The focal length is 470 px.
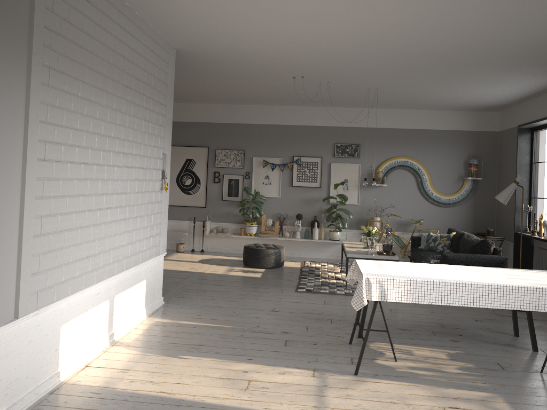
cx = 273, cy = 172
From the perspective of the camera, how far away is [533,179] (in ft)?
26.2

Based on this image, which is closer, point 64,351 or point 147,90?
point 64,351

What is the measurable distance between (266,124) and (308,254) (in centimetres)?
272

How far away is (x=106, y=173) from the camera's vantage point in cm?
390

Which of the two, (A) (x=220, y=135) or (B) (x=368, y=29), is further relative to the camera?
(A) (x=220, y=135)

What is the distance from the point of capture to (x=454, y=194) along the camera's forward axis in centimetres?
909

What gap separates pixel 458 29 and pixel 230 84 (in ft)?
12.8

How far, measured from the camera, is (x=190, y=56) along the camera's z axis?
5927mm

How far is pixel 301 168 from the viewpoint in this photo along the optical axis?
941 centimetres

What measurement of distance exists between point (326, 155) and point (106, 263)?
6045 millimetres

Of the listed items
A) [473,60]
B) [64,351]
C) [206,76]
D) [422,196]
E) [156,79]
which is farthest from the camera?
[422,196]

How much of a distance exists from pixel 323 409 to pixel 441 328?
7.86ft

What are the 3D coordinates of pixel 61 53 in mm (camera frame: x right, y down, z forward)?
(-1426, -800, 3174)

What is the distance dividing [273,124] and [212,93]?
158 cm

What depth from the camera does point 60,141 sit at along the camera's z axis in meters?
3.20

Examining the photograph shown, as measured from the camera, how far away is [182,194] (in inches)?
379

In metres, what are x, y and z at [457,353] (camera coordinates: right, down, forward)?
(1.67, 1.64, 4.29)

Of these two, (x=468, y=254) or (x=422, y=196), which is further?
(x=422, y=196)

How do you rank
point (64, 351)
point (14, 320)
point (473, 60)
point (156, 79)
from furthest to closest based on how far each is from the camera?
point (473, 60), point (156, 79), point (64, 351), point (14, 320)

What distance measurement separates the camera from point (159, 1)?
13.5 ft

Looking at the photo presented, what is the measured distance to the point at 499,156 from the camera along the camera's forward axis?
8.97 meters

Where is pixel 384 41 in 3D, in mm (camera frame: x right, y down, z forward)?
(1160, -1375, 4945)

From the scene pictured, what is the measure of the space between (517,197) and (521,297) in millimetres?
5124
